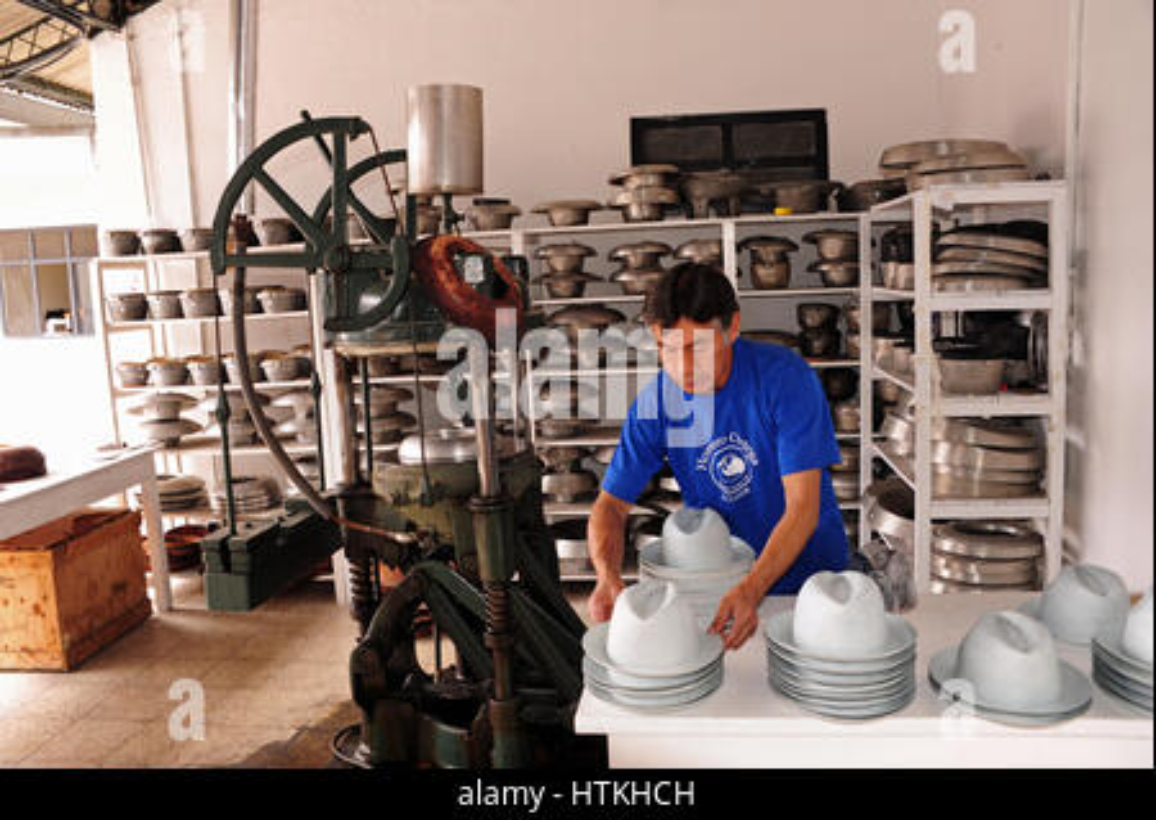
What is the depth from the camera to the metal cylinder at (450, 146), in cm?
166.8
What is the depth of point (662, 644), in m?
1.31
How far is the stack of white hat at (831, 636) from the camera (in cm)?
124.8
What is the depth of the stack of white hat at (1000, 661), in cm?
118.0
